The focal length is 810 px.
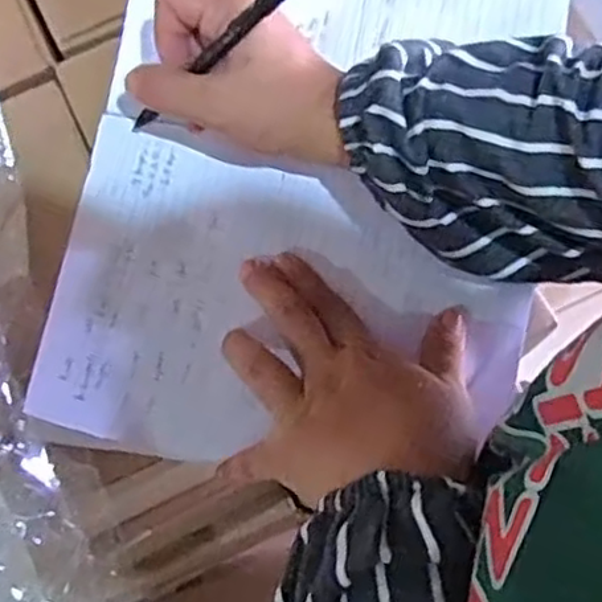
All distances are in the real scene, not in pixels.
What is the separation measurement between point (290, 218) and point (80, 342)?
12.9cm

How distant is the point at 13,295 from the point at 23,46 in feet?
0.512

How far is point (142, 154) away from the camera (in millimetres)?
449

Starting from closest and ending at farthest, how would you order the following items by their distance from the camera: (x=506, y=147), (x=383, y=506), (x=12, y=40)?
1. (x=383, y=506)
2. (x=506, y=147)
3. (x=12, y=40)

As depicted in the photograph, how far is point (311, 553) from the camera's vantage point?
1.058ft

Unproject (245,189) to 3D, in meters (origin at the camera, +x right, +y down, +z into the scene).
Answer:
(-0.030, -0.061, 0.446)

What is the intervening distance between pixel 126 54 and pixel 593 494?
0.353 meters

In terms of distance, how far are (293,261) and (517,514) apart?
206 mm

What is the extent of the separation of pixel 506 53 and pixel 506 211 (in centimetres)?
7.3

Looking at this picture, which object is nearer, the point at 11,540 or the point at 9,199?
the point at 11,540

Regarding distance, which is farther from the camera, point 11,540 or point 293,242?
point 293,242

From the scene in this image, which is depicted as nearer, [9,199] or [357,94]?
[357,94]

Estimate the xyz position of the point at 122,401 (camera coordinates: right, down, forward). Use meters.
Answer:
(-0.091, 0.051, 0.414)

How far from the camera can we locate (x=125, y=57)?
46.3 centimetres

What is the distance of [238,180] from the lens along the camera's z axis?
0.447m

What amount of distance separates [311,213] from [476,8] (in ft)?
0.494

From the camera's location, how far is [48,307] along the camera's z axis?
422mm

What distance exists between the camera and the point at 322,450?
359mm

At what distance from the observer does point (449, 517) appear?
0.308 meters

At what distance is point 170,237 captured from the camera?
1.445 feet

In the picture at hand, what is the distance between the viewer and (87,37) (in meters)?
0.476

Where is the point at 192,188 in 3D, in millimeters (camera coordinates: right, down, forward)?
(-59, -62, 445)

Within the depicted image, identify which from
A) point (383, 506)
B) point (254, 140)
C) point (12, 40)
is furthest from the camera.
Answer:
point (12, 40)
